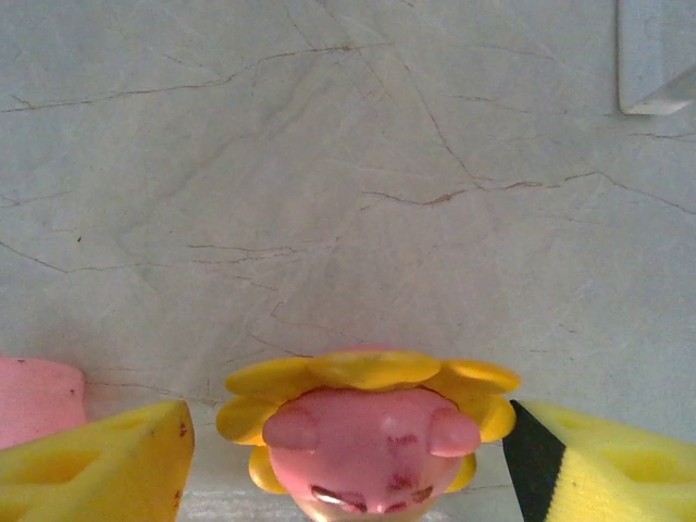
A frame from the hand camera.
Which direction in the camera image, left or right, would you advise sending the gripper so it ends up farther from the matte pink toy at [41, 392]?
=> Right.
Suppose the robot spins its wrist half a turn around the camera's viewing axis. Would the pink pig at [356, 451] then appear right or left of the matte pink toy?
=> Left.
